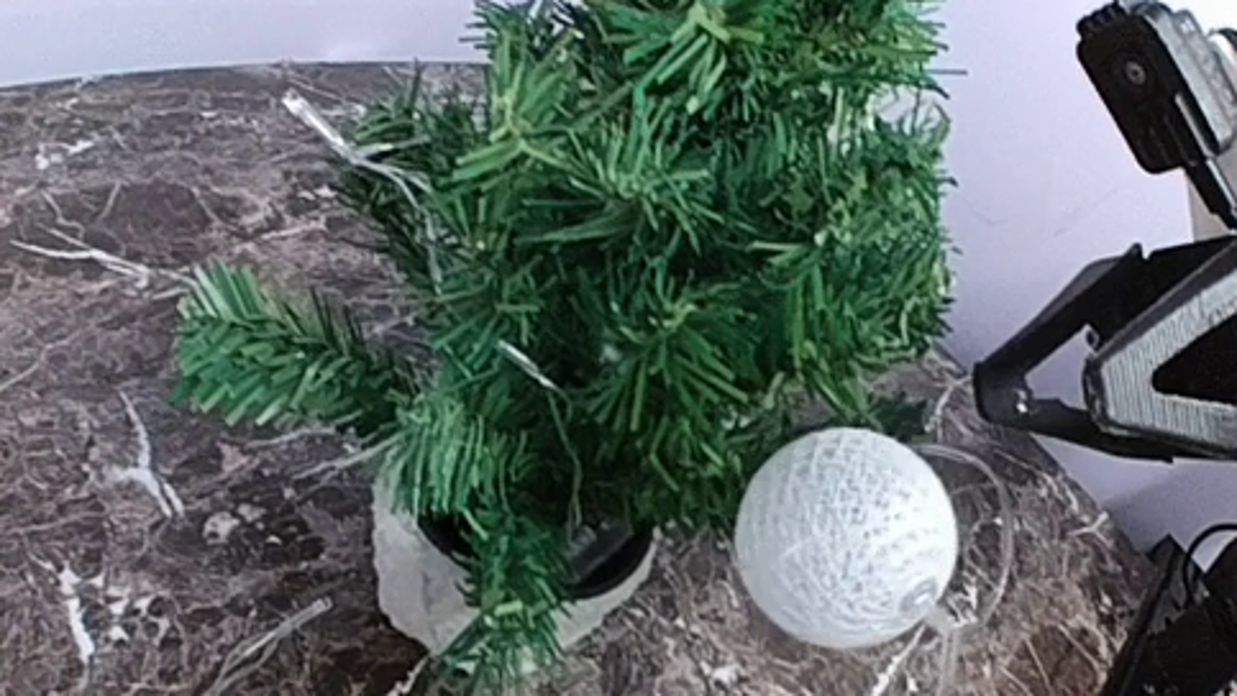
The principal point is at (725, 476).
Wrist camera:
If the camera's axes are x right, y down, z forward, what are the coordinates of the white ball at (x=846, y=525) relative to the camera, in millimeters?
(25, 10, 185)
